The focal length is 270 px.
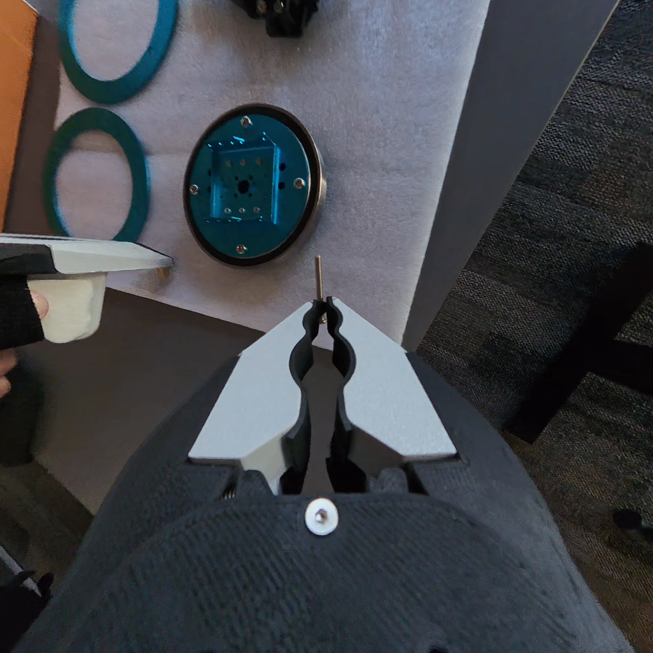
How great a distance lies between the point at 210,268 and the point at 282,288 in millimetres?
58

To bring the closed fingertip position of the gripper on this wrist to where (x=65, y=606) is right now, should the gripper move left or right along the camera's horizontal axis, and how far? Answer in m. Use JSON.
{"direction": "left", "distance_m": 0.040}

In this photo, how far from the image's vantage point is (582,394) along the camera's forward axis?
715 mm

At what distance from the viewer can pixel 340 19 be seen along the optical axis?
0.15 m

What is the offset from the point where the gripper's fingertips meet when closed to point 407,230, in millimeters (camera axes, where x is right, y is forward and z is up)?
(47, 0, 41)

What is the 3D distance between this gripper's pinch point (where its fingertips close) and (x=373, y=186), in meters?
0.07

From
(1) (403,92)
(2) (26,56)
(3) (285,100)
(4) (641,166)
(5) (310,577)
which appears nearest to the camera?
(5) (310,577)

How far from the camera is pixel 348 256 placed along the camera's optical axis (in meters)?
0.17

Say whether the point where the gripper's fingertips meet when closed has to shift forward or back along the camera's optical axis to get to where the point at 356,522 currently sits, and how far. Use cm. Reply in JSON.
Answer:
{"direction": "back", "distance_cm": 10.4}

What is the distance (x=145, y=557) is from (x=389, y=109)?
202mm

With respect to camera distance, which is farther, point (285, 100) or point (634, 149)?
point (634, 149)

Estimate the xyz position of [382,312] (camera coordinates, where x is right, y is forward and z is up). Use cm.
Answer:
(3.3, 16.1, 0.8)

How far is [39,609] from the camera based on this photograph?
0.91 meters

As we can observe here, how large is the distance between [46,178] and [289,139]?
0.24m

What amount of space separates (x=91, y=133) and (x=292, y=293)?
8.52 inches

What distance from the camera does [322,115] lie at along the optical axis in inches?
6.42

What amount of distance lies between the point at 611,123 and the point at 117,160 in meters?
1.01

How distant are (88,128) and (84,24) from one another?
0.252 feet

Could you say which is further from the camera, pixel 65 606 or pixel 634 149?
pixel 634 149

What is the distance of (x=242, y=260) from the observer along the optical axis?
168 mm

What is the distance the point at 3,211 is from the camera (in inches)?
10.26

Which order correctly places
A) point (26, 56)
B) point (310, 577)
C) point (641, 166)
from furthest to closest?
point (641, 166)
point (26, 56)
point (310, 577)

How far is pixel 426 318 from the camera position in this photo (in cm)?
15.7

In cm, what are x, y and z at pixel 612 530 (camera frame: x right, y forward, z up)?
(75.2, 72.0, -53.6)

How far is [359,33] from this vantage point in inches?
6.03

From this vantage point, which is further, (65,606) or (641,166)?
(641,166)

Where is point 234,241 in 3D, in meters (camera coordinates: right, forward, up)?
(-0.056, 0.168, 0.052)
